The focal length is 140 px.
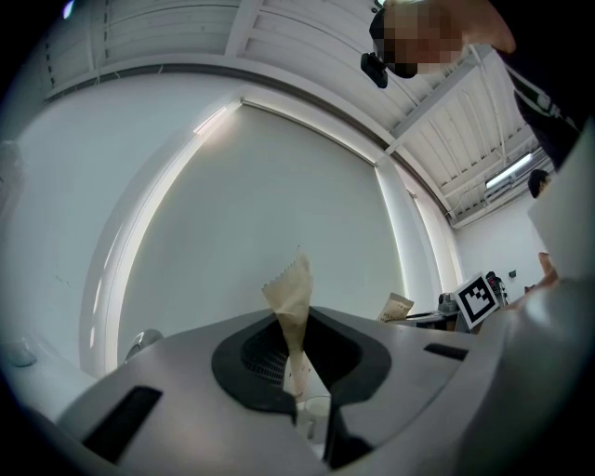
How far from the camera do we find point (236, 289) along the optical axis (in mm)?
427

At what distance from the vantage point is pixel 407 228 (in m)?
1.085

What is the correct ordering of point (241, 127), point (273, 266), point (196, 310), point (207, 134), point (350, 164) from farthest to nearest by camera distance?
1. point (350, 164)
2. point (241, 127)
3. point (207, 134)
4. point (273, 266)
5. point (196, 310)

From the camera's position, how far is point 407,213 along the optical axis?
3.648 ft

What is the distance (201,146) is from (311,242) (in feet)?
2.517

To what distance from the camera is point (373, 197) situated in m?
1.167

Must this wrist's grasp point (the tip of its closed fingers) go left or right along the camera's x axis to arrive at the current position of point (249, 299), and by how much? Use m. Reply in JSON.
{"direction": "left", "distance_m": 0.171}

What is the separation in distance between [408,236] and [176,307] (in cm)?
155.7

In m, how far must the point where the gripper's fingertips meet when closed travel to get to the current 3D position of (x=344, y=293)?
0.583

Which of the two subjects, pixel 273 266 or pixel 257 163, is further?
pixel 257 163

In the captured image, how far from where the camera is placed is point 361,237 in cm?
83.8

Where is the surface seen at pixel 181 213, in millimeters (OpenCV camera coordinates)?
(-433, -93, 429)

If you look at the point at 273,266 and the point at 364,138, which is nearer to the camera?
the point at 273,266

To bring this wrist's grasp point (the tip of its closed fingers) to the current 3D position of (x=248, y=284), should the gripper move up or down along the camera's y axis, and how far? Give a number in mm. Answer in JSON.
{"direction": "down", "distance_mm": 103}

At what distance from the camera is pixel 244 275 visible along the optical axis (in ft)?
1.497

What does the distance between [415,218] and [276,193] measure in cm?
123.7

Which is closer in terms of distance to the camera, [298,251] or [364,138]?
[298,251]

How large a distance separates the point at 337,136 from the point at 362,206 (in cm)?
89.7

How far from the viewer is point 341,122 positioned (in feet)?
3.935

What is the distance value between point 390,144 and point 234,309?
7.221 ft

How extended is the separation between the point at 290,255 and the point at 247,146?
0.684 meters

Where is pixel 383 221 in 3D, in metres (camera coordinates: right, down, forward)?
(0.717, -0.140, 1.075)

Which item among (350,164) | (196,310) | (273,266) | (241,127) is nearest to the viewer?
(196,310)

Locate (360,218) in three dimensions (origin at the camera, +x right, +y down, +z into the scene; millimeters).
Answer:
(427, -141, 919)

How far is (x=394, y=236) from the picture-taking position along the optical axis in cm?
108.4

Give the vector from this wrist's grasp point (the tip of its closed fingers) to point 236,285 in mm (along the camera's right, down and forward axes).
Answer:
(-214, 105, 322)

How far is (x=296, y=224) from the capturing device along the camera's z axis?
646mm
